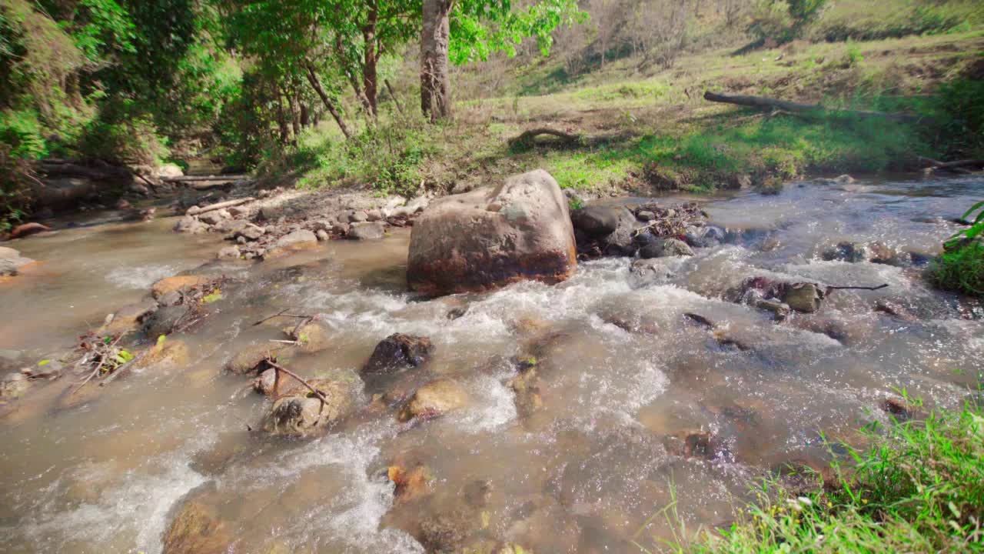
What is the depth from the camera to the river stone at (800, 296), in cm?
408.2
